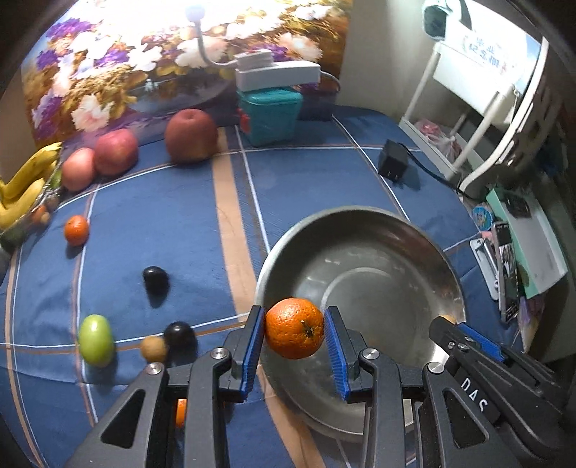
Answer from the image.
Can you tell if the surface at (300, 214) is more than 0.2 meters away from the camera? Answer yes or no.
yes
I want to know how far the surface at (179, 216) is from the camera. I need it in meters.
The camera is separated from the surface at (179, 216) by 0.227 meters.
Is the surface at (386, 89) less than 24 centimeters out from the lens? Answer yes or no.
no
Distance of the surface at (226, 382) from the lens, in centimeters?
The surface at (226, 382) lies at roughly 6.5 centimeters from the camera.
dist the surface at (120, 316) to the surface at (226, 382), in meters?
The vector from the surface at (120, 316) to the surface at (226, 382) has a length of 0.182 meters.
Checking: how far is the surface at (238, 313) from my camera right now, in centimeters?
From the viewpoint of this photo, the surface at (238, 313) is 19.1 centimeters away.
